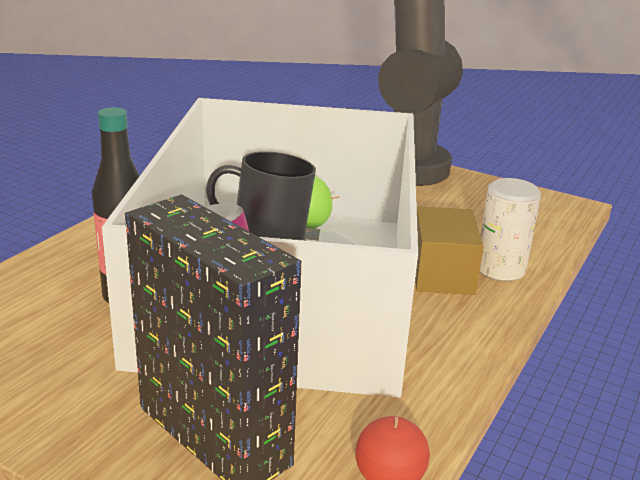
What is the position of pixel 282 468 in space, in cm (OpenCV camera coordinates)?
(-3.4, 20.5, 70.3)

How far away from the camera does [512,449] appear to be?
173.4 centimetres

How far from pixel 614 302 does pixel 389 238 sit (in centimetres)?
142.7

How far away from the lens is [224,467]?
0.684m

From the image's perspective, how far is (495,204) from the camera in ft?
3.218

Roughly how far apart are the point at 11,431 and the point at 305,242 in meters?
0.329

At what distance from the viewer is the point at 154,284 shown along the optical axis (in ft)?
2.208

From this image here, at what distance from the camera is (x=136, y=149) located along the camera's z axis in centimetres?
317.2

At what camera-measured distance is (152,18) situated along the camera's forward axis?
13.981 feet

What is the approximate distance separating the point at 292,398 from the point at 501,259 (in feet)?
1.421

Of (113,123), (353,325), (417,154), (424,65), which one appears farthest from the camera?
(417,154)

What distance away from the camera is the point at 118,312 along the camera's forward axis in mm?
790

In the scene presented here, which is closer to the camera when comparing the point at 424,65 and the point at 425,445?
the point at 425,445

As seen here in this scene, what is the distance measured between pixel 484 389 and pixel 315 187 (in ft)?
1.075

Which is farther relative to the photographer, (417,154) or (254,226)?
(417,154)

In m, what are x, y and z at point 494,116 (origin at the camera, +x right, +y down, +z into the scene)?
(0.833, -0.589, 3.738)

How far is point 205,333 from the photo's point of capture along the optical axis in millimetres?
636
